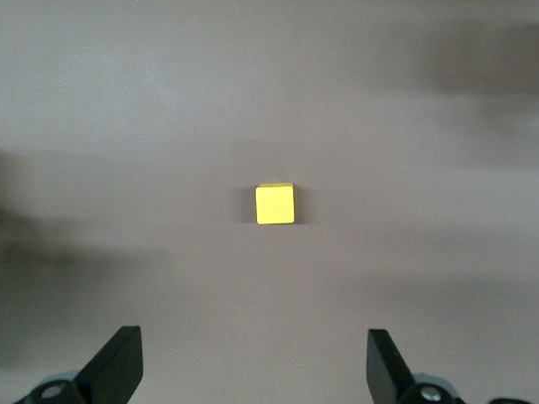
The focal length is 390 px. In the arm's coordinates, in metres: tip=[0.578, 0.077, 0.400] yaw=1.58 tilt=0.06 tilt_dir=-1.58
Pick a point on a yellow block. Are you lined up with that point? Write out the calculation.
Yellow block: pixel (275, 198)
Where the gripper would land: (288, 213)
Error right in the image ≈ -0.018 m
Error up in the image ≈ 0.021 m
Image right, in the arm's axes = (cos(yaw), sin(yaw)) = (cos(1.58), sin(1.58)) = (-0.009, 1.000)
Image up, in the arm's axes = (-sin(yaw), cos(yaw)) = (-1.000, -0.009)
Move = error right * image right + error up * image up = -0.018 * (-0.009, 1.000) + 0.021 * (-1.000, -0.009) = (-0.021, -0.018) m
New position = tip + move = (0.578, 0.077) + (-0.021, -0.018) = (0.557, 0.059) m
Distance to move = sqrt((-0.021)^2 + (-0.018)^2) = 0.028 m
Lined up (within 0.02 m)? 0.028 >= 0.02, so no
